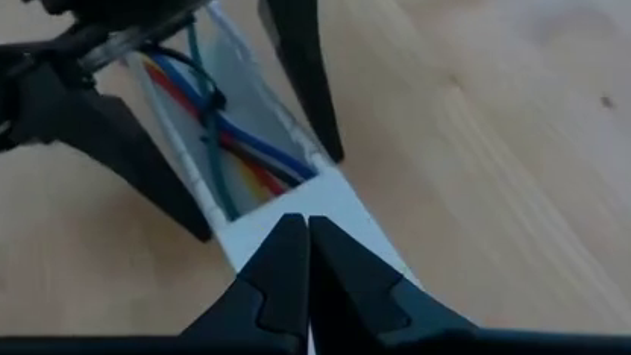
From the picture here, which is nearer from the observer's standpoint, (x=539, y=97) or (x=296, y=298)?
(x=296, y=298)

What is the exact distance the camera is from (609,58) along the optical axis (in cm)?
26.5

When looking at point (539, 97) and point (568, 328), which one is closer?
point (568, 328)

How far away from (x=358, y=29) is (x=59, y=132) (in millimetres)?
179

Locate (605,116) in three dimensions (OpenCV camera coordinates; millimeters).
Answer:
(137, -30, 251)

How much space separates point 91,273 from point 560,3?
0.936 ft

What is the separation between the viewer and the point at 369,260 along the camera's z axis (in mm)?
83

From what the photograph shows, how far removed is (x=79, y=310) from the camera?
8.77 inches

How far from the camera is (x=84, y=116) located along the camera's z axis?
0.170 m

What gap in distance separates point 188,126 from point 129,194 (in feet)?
0.155

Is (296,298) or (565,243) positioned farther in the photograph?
(565,243)

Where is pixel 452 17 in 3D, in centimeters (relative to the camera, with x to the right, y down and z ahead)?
(7.6, -9.0, 28.4)

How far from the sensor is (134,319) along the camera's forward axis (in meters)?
0.220

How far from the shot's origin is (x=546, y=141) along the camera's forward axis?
0.247 m

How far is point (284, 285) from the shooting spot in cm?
7.2

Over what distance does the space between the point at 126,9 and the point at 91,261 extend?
0.128m

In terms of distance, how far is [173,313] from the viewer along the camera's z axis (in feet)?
0.725

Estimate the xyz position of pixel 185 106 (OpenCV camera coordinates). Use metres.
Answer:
(-0.071, -0.038, 0.261)

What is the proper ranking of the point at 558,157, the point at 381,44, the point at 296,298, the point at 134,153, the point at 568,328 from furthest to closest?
the point at 381,44, the point at 558,157, the point at 568,328, the point at 134,153, the point at 296,298

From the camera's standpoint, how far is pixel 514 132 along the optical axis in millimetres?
250

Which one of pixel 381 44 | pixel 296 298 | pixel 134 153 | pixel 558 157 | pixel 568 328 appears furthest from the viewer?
pixel 381 44

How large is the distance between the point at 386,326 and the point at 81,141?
5.87 inches

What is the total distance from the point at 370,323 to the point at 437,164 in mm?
190
